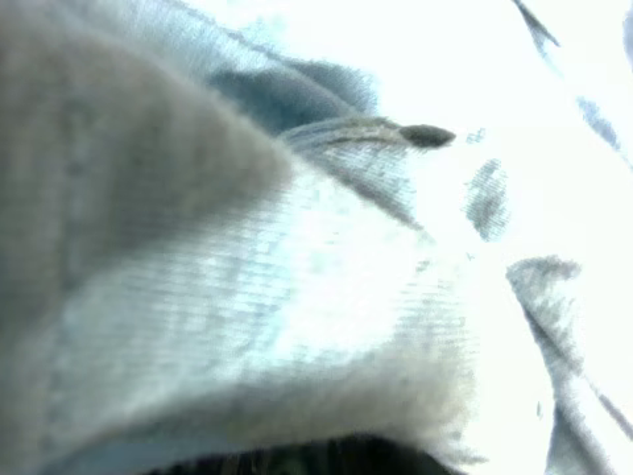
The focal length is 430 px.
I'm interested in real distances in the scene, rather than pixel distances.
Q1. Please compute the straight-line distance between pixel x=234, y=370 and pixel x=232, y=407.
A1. 0.2 inches

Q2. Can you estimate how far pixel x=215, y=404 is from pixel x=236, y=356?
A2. 0.3 inches

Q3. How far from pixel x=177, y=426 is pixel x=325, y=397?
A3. 0.9 inches

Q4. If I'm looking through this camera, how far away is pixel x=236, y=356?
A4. 2.4 inches

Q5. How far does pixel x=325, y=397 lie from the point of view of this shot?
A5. 2.6 inches

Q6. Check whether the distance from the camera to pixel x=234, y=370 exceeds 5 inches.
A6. no

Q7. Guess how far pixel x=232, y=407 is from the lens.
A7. 2.4 inches

